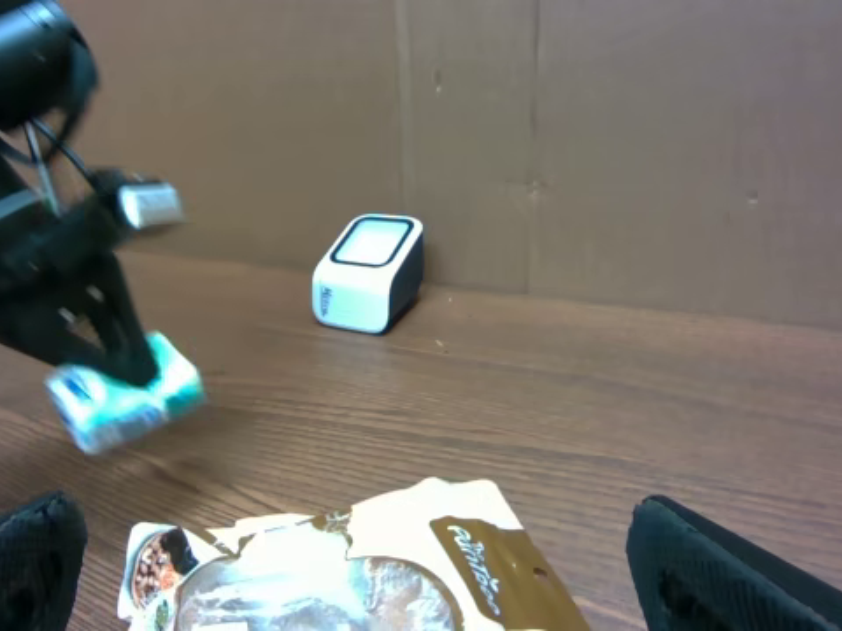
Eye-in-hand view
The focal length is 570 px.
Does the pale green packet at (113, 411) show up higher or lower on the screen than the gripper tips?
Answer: higher
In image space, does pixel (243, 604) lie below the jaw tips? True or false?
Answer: true
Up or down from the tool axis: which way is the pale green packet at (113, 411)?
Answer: down
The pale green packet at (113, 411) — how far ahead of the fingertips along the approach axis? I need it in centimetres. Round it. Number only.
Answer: 18
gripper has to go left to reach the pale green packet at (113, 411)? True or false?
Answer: true
